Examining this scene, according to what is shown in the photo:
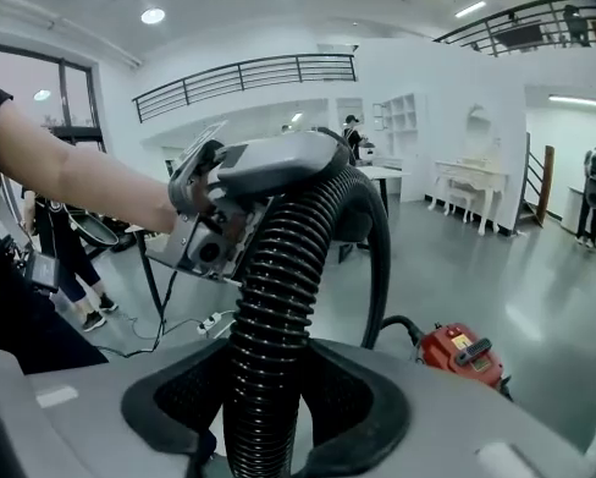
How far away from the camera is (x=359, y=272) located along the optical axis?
59.98 inches

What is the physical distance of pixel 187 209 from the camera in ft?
0.416

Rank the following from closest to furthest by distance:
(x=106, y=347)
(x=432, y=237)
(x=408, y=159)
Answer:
(x=106, y=347), (x=432, y=237), (x=408, y=159)

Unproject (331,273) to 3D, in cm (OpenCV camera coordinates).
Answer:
(28.3, 28.3, 153.6)

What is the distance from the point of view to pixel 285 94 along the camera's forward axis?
4031mm

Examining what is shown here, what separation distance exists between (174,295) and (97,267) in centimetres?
225.0

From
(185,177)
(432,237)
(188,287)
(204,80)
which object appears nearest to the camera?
(185,177)

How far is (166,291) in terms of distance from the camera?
1.398 metres

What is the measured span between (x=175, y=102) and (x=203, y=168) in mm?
5811

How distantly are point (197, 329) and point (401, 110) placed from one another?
4.480 m

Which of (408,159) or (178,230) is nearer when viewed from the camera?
(178,230)

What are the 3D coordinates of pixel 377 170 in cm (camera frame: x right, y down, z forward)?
(72.4, -60.6, 158.7)

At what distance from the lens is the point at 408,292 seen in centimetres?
124.5

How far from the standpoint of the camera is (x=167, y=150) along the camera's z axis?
5024 millimetres

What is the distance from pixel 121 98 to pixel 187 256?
6.270m

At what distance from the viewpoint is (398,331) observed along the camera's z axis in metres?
0.960

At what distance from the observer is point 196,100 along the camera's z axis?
3679 millimetres

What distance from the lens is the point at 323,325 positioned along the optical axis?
1.056 metres

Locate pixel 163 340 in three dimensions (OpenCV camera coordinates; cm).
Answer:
(-87.2, 67.9, 91.8)

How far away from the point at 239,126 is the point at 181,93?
1838mm

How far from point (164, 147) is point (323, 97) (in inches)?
198.85

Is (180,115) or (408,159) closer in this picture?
(408,159)

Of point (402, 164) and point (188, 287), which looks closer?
point (188, 287)
